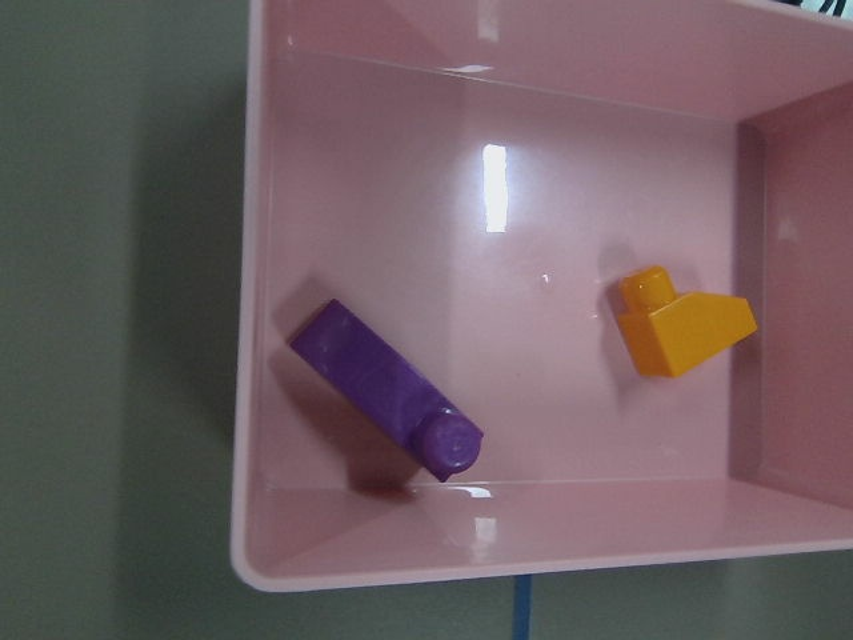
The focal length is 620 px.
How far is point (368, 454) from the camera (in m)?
0.317
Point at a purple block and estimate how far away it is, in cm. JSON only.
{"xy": [339, 346], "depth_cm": 28.8}
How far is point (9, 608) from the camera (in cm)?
27.4
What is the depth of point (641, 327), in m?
0.336
